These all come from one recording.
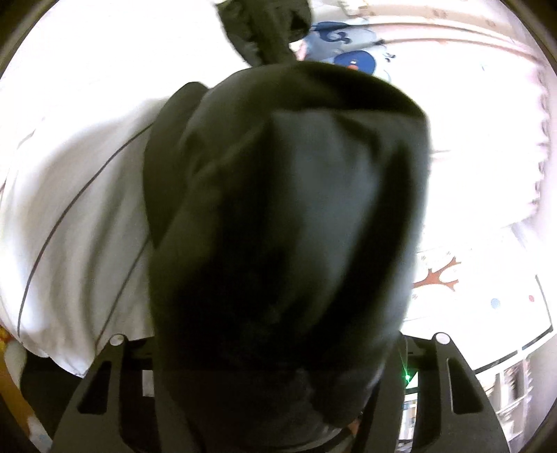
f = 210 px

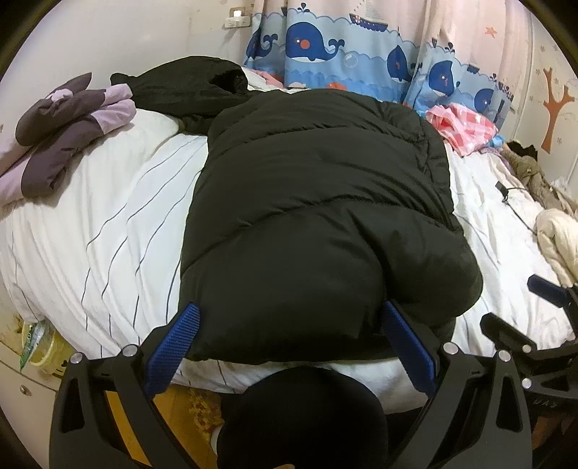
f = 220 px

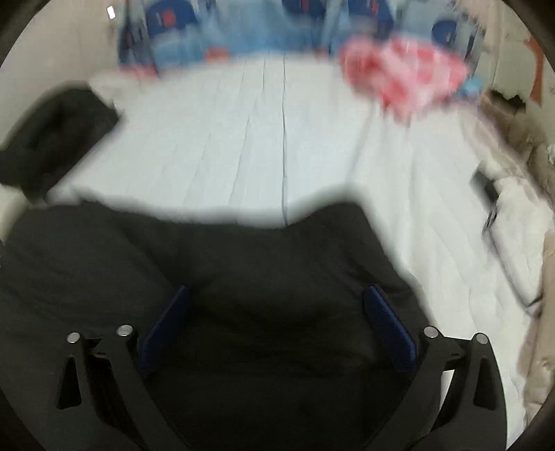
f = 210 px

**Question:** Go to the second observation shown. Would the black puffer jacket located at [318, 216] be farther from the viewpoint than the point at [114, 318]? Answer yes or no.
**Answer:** No

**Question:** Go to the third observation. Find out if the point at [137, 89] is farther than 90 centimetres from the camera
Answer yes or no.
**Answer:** No

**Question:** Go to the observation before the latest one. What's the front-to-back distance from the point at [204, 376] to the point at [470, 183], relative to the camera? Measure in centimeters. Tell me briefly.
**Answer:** 29 centimetres.

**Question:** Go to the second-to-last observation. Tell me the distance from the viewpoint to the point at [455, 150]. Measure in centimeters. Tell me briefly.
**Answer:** Roughly 64 centimetres.

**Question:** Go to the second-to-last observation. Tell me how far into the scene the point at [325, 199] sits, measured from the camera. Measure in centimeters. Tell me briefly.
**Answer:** About 12 centimetres.

